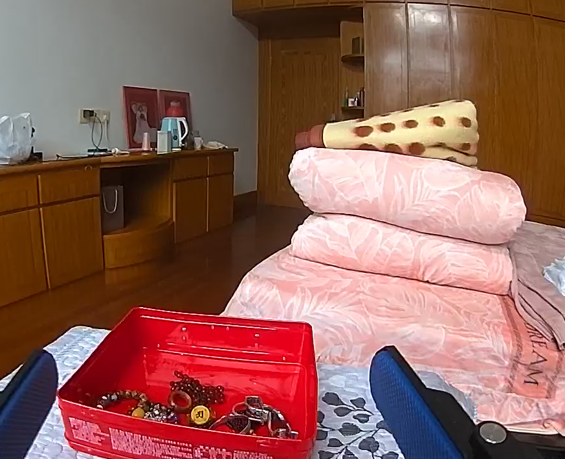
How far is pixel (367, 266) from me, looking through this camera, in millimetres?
~1053 mm
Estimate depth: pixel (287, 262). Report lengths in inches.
~43.5 in
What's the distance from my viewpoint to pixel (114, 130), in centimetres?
~251.1 cm
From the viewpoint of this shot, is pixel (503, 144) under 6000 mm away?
Yes
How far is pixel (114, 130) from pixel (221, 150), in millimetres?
~821 mm
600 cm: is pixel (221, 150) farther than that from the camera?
No
